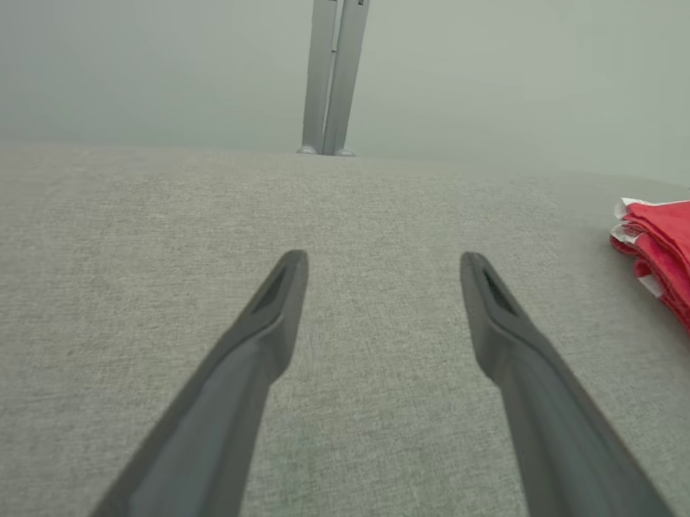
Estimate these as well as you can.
The front-to-back separation from the spot at (53,326) back to the spot at (83,7) is 307 mm.
For the spot at (126,408) versus the spot at (148,498), the deeper object is the spot at (126,408).
Between the spot at (481,86) and the spot at (595,361), the object deeper in the scene is the spot at (481,86).
The range from the camera to the spot at (404,328) is 202 mm.
